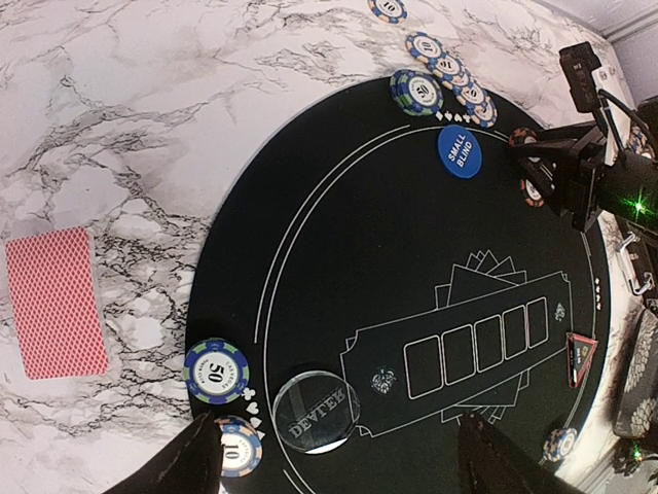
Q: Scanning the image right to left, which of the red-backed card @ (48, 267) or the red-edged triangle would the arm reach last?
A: the red-backed card
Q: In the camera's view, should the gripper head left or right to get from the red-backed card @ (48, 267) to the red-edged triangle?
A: right
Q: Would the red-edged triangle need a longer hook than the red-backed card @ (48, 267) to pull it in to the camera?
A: yes
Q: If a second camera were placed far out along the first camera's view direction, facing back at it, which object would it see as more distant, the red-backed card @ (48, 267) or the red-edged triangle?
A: the red-backed card
